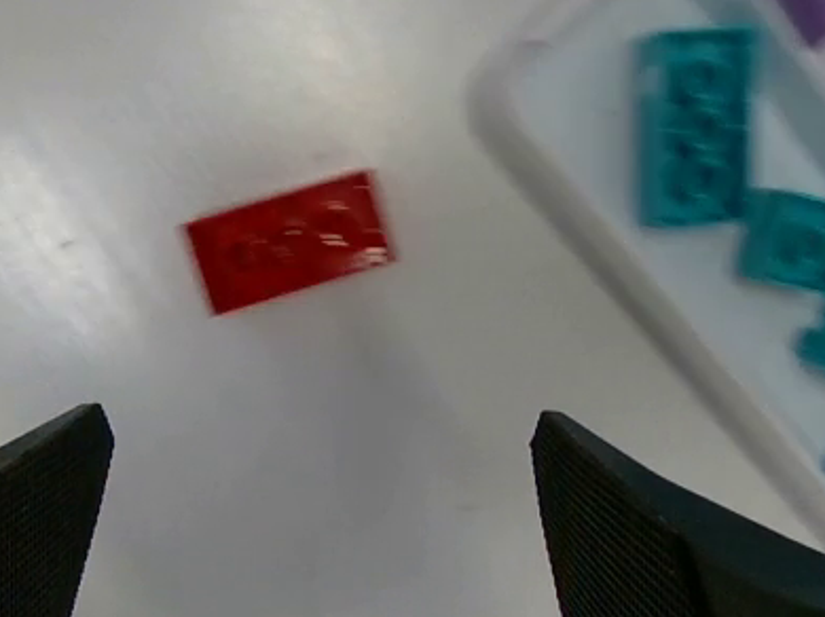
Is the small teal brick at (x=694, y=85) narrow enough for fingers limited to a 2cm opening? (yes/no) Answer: no
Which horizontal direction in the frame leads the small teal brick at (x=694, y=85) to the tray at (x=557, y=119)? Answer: left
